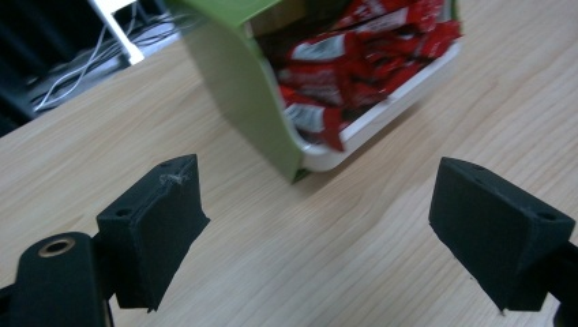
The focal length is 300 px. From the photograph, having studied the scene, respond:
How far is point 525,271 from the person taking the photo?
67 millimetres

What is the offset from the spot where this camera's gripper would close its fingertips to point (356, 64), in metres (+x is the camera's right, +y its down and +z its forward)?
(0.026, -0.060, 0.047)

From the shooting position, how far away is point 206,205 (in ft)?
0.770

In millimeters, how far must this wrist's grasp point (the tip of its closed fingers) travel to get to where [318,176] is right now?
117

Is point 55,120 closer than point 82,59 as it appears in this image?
Yes

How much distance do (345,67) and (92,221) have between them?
0.783ft

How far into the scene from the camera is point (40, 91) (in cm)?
163.2

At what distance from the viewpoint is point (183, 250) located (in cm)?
8.5

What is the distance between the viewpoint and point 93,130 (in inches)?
12.71

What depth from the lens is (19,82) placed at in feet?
5.303

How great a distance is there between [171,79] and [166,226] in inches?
12.58

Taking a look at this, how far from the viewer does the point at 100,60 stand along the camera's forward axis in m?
1.722

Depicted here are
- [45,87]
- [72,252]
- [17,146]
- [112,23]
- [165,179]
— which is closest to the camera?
[72,252]

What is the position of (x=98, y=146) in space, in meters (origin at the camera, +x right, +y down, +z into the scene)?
(-0.196, -0.017, 0.304)

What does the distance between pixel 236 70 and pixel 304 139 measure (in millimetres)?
54

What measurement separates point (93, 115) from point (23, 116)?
1222 mm

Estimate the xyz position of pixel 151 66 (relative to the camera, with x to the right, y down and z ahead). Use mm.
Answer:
(-175, -125, 380)

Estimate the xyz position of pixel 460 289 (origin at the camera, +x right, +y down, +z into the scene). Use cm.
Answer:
(9.7, 7.1, 16.4)

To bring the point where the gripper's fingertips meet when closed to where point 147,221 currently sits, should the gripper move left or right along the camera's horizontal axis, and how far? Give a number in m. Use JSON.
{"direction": "left", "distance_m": 0.043}

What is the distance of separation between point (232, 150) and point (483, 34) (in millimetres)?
266

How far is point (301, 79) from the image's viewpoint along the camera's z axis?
0.170 meters

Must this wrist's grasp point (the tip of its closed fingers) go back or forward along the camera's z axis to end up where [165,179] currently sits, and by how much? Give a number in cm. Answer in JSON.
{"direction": "back", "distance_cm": 3.1}

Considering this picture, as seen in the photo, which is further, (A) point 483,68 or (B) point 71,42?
(B) point 71,42

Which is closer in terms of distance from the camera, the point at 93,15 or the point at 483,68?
the point at 483,68

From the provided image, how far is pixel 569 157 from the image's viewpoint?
0.196m

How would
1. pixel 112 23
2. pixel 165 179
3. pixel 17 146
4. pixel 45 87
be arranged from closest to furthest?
pixel 165 179 < pixel 17 146 < pixel 112 23 < pixel 45 87

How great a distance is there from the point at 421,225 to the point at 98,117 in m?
0.348
